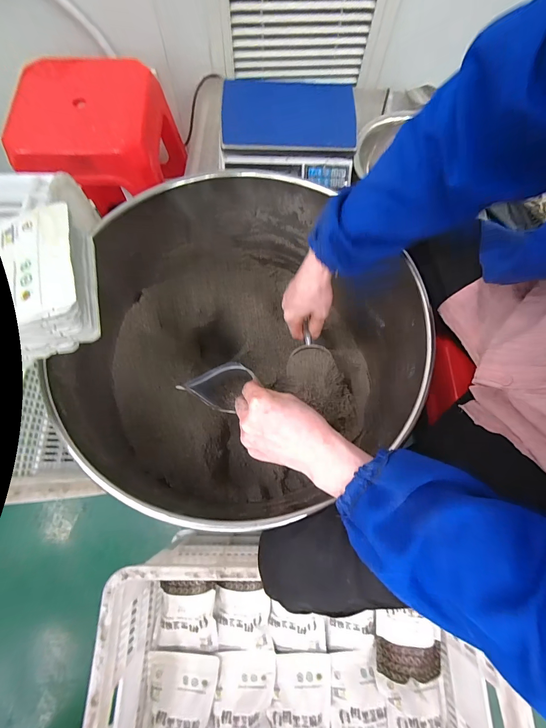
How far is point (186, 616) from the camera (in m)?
0.60
